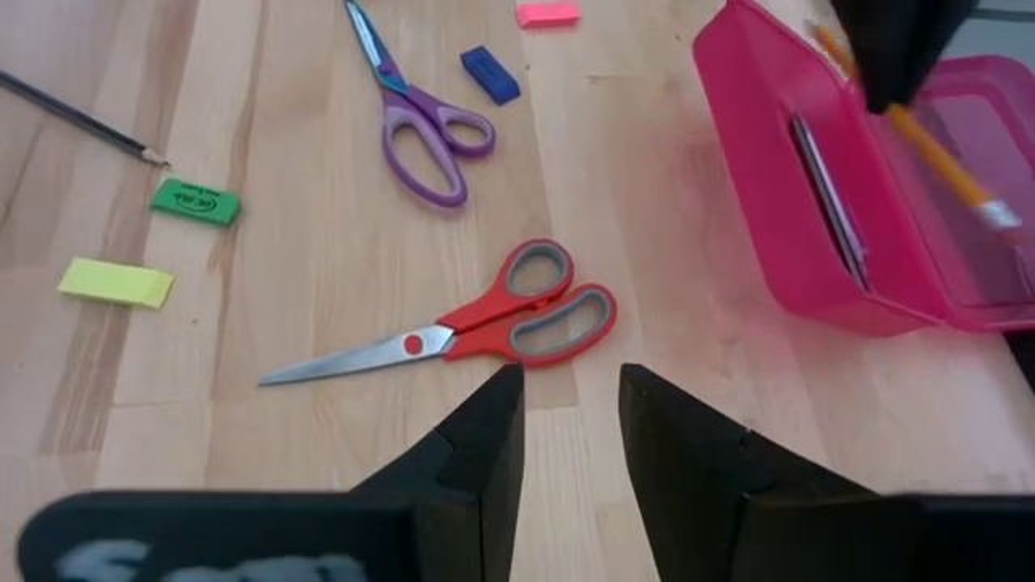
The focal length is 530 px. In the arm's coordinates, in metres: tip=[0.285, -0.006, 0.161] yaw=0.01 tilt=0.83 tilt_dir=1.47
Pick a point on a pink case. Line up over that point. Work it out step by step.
Pink case: pixel (943, 257)
Where the gripper would land: (500, 485)
Gap right in the image ≈ 0.304 m
Gap up in the image ≈ 0.151 m
Image right, in the arm's axes = (cos(yaw), sin(yaw)) = (cos(0.01), sin(0.01)) = (1.000, 0.010)
Image up, in the arm's axes = (-sin(yaw), cos(yaw)) = (-0.010, 1.000)
Move = gap right * image right + gap up * image up = 0.304 * (1.000, 0.010) + 0.151 * (-0.010, 1.000) = (0.302, 0.154) m
Goal = tip + move = (0.285, -0.006) + (0.302, 0.154) = (0.587, 0.148) m
Length of the move = sqrt(0.302^2 + 0.154^2) = 0.339 m
Lined up before the move (within 0.02 m)? 0.339 >= 0.02, so no
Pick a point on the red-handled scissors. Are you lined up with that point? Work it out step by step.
Red-handled scissors: pixel (482, 328)
Where the gripper would land: (500, 485)
Gap right in the image ≈ -0.012 m
Gap up in the image ≈ 0.081 m
Image right, in the arm's axes = (cos(yaw), sin(yaw)) = (cos(0.01), sin(0.01)) = (1.000, 0.010)
Image up, in the arm's axes = (-sin(yaw), cos(yaw)) = (-0.010, 1.000)
Move = gap right * image right + gap up * image up = -0.012 * (1.000, 0.010) + 0.081 * (-0.010, 1.000) = (-0.013, 0.081) m
Goal = tip + move = (0.285, -0.006) + (-0.013, 0.081) = (0.272, 0.075) m
Length of the move = sqrt((-0.013)^2 + 0.081^2) = 0.082 m
Lined up (within 0.02 m)? 0.082 >= 0.02, so no
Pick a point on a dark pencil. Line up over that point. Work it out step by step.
Dark pencil: pixel (67, 112)
Where the gripper would land: (500, 485)
Gap right in the image ≈ -0.268 m
Gap up in the image ≈ 0.209 m
Image right, in the arm's axes = (cos(yaw), sin(yaw)) = (cos(0.01), sin(0.01)) = (1.000, 0.010)
Image up, in the arm's axes = (-sin(yaw), cos(yaw)) = (-0.010, 1.000)
Move = gap right * image right + gap up * image up = -0.268 * (1.000, 0.010) + 0.209 * (-0.010, 1.000) = (-0.270, 0.206) m
Goal = tip + move = (0.285, -0.006) + (-0.270, 0.206) = (0.015, 0.200) m
Length of the move = sqrt((-0.270)^2 + 0.206^2) = 0.340 m
Lined up before the move (within 0.02 m)? 0.340 >= 0.02, so no
